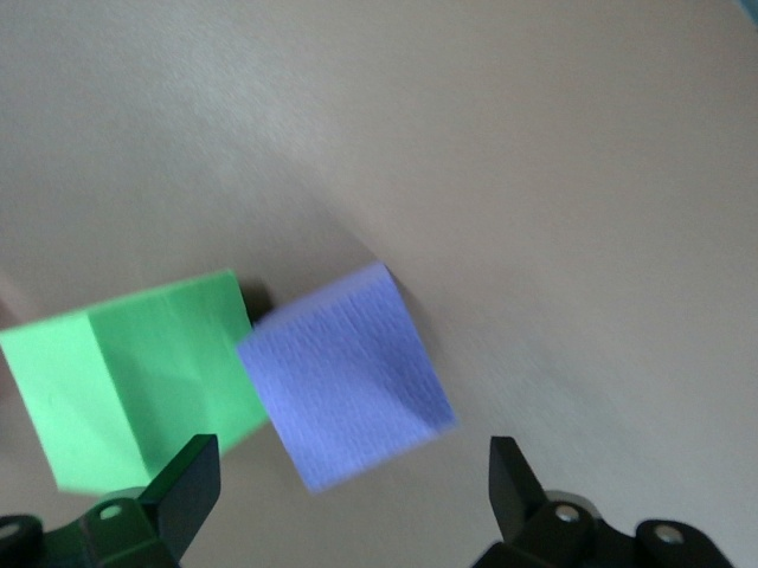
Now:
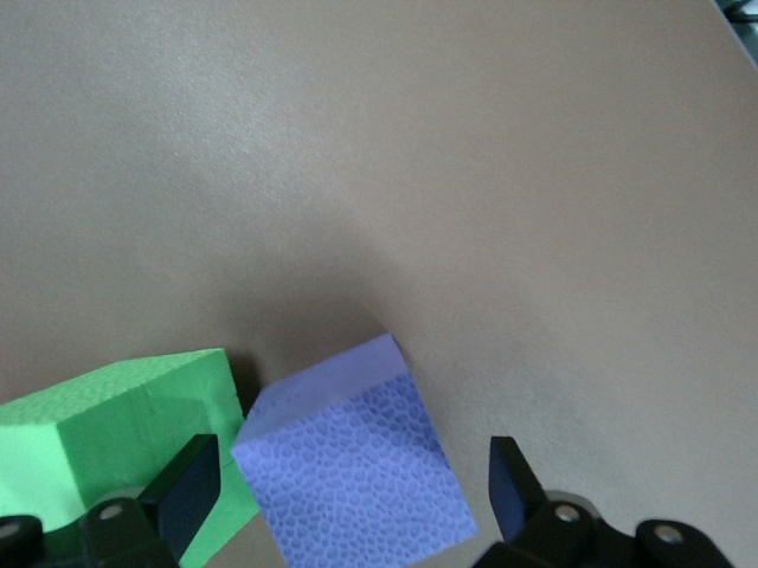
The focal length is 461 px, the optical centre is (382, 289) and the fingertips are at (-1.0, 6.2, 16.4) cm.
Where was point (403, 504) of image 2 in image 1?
[390, 399]
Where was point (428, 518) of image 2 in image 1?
[413, 412]
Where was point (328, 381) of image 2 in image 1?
[323, 295]
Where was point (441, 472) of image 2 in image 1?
[424, 371]
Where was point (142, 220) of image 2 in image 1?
[153, 161]
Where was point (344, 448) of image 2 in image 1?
[334, 346]
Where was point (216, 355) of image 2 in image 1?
[227, 277]
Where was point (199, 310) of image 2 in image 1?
[207, 243]
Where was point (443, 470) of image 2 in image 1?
[426, 369]
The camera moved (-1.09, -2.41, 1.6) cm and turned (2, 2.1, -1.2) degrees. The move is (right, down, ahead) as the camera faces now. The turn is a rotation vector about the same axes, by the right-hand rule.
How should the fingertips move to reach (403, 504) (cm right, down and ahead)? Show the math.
Same point in image 1: (390, 399)
Lens distortion: small
Corrected for the turn = (390, 399) rotated by (-2, -2.1, 1.2) degrees = (371, 416)
Shift in y = 416 - 504 = -88 px
Pixels from centre = 416 - 289 = 127 px
Depth = (focal length × move down - pixels from centre × move ahead) / shift = (461 × (-2.41) - 127 × 1.6) / (-88) = (-1111.01 - 203.2) / (-88) = -1314.21 / (-88) = 14.9 cm
Right of the camera = (x - centre x) × depth / focal length = (403 - 382) × 14.9 / 461 = 0.7 cm
Down from the camera = (y - centre y) × depth / focal length = (504 - 289) × 14.9 / 461 = 6.9 cm
Offset = (right, down, depth) - fingertips = (0.7, 6.9, 14.9) - (-1.0, 6.2, 16.4) = (1.7, 0.7, -1.5) cm
Between the fingers? yes
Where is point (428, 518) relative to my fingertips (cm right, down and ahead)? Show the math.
Same point in image 1: (413, 412)
Lens distortion: small
Corrected for the turn = (413, 412) rotated by (-2, -2.1, 1.2) degrees = (394, 430)
Shift in y = 430 - 518 = -88 px
Pixels from centre = 430 - 289 = 141 px
Depth = (focal length × move down - pixels from centre × move ahead) / shift = (461 × (-2.41) - 141 × 1.6) / (-88) = (-1111.01 - 225.6) / (-88) = -1336.61 / (-88) = 15.2 cm
Right of the camera ≈ 1.5 cm
Down from the camera ≈ 7.7 cm
Offset = (right, down, depth) - fingertips = (1.5, 7.7, 15.2) - (-1.0, 6.2, 16.4) = (2.5, 1.5, -1.2) cm
Between the fingers? maybe
